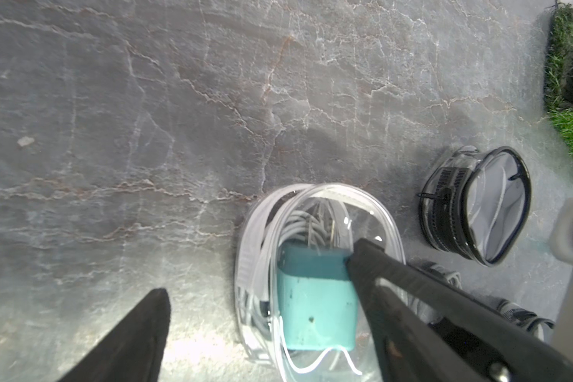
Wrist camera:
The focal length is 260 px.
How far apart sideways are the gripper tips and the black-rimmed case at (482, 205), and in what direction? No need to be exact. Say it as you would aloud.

Right by seventeen centimetres.

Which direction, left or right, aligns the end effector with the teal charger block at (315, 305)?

Right.

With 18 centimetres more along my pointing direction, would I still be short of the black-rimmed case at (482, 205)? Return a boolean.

False

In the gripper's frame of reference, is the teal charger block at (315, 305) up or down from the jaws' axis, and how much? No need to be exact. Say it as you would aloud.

Down by three centimetres.

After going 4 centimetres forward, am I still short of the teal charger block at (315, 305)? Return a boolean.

False

